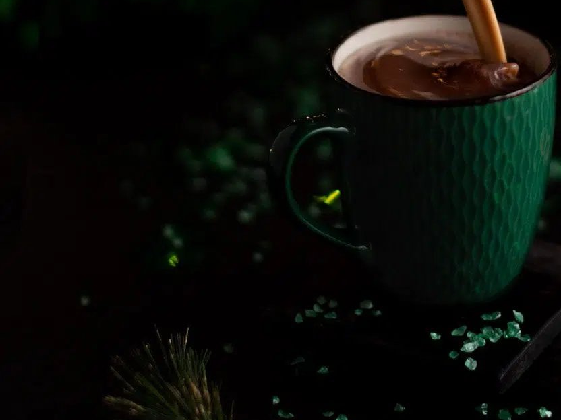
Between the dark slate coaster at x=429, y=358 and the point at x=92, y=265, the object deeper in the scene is the point at x=92, y=265.
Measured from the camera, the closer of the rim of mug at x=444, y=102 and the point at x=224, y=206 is the rim of mug at x=444, y=102.
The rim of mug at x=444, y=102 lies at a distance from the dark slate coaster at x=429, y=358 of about 10 centimeters.
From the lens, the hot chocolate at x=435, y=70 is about 61 centimeters away.
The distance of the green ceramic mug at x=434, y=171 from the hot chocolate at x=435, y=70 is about 5 centimeters.
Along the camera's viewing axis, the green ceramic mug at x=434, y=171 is 58 centimeters out.
